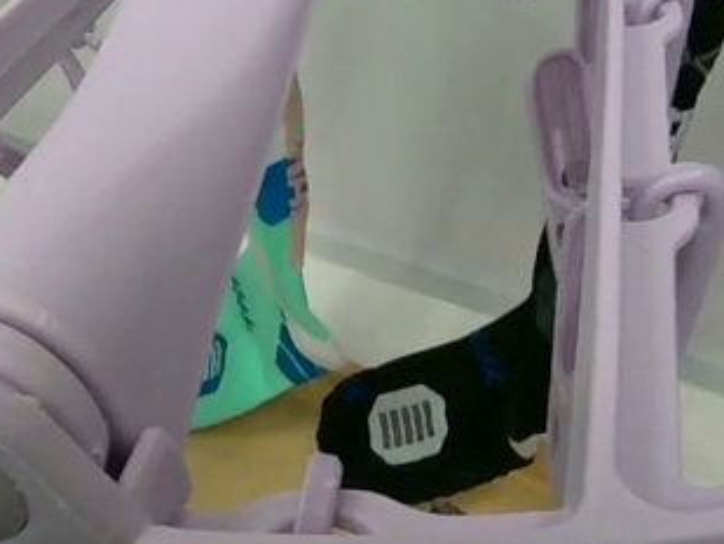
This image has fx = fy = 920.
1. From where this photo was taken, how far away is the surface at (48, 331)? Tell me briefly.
The surface at (48, 331) lies at roughly 0.080 m from the camera.
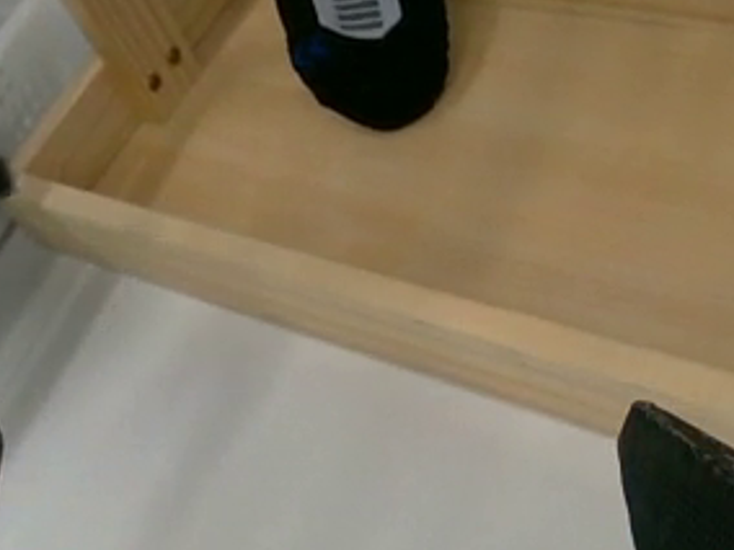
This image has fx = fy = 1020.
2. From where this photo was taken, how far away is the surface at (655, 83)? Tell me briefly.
The surface at (655, 83) lies at roughly 0.500 m from the camera.
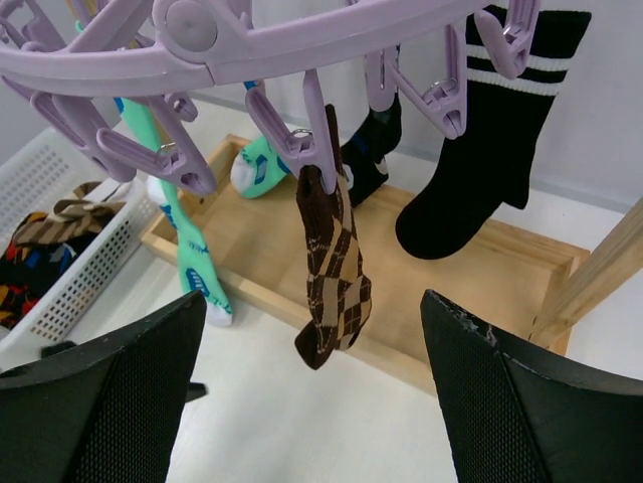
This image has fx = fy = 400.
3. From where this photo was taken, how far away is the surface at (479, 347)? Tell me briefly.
The surface at (479, 347) lies at roughly 0.096 m from the camera.
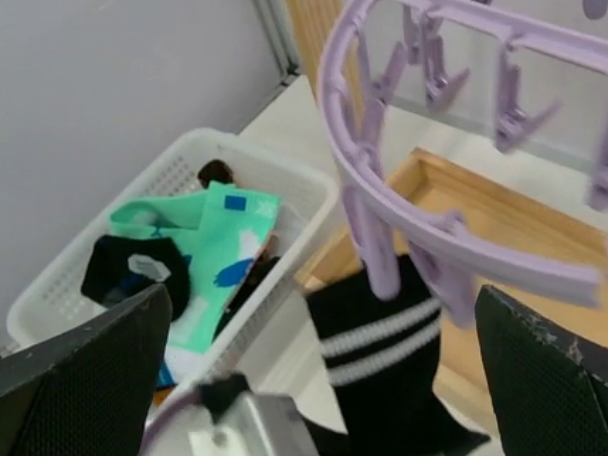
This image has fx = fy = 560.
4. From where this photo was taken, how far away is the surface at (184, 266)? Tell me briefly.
The surface at (184, 266) lies at roughly 0.634 m from the camera.
